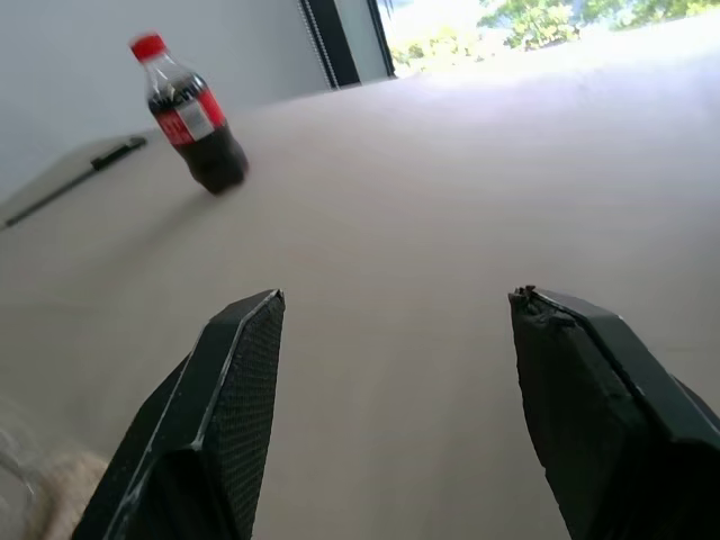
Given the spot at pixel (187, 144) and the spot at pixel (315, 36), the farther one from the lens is the spot at pixel (315, 36).
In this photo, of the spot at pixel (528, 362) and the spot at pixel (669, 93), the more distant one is the spot at pixel (669, 93).
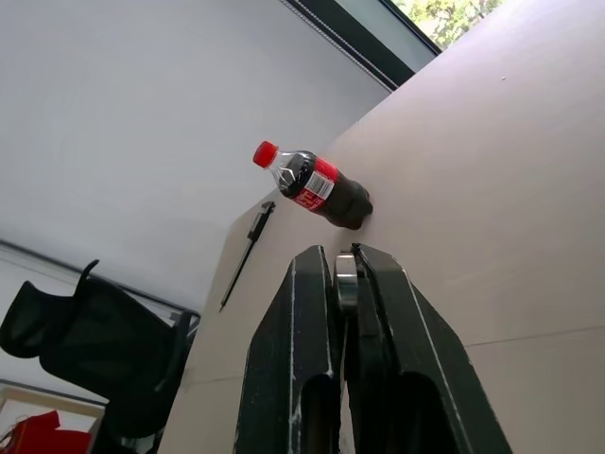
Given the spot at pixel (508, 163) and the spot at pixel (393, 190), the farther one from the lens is the spot at pixel (393, 190).
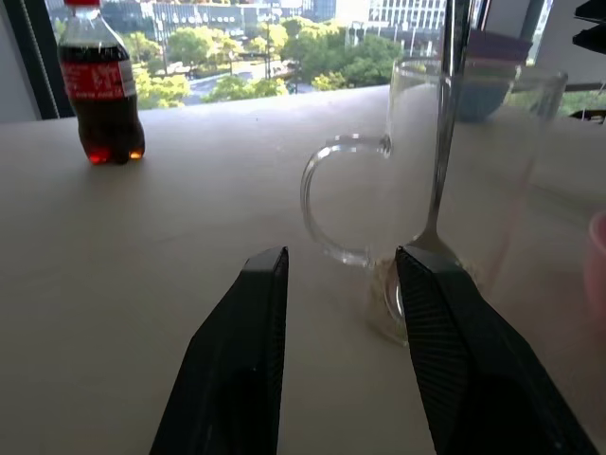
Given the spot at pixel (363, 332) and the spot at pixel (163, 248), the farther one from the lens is the spot at pixel (163, 248).
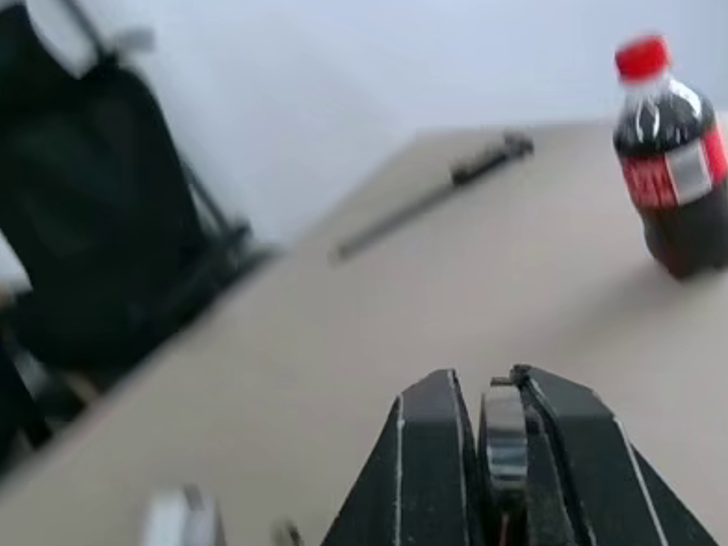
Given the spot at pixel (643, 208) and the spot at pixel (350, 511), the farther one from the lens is the spot at pixel (643, 208).
